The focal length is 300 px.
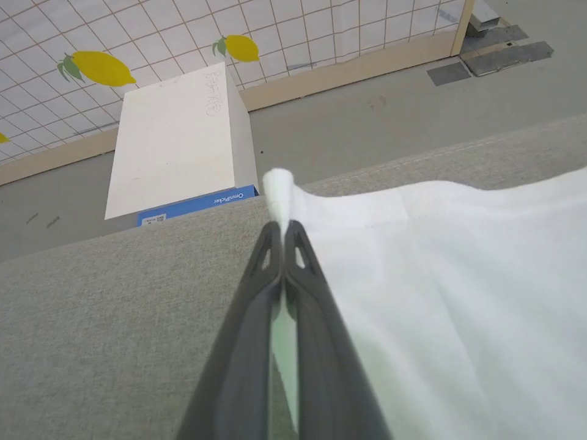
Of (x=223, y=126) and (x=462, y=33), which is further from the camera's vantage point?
(x=462, y=33)

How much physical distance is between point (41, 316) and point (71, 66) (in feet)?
1.807

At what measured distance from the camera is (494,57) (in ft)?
2.090

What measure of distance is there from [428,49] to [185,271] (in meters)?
0.684

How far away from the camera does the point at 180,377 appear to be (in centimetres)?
12.9

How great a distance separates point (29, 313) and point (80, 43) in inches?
20.41

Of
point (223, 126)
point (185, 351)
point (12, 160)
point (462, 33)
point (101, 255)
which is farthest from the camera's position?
point (12, 160)

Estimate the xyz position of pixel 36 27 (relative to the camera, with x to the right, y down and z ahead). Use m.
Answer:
(-0.416, -0.314, 0.431)

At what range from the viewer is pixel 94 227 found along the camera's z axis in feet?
2.113

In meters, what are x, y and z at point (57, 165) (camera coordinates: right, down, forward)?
(-0.615, -0.141, 0.726)

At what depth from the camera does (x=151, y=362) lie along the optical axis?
0.134m

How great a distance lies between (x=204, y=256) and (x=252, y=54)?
0.523 metres

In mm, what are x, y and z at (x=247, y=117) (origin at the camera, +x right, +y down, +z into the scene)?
(-105, -237, 676)

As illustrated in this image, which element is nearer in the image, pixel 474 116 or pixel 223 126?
pixel 223 126

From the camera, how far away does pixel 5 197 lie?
751 millimetres

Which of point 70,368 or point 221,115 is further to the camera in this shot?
point 221,115

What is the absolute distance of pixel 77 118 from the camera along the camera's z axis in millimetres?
607

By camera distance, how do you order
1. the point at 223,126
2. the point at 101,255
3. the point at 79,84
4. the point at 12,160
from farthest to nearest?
1. the point at 12,160
2. the point at 79,84
3. the point at 223,126
4. the point at 101,255

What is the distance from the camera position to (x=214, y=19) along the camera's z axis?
486mm

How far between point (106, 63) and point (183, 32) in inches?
6.33

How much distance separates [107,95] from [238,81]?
0.885 feet

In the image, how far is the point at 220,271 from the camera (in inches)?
5.95

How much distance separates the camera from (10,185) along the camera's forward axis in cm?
76.3
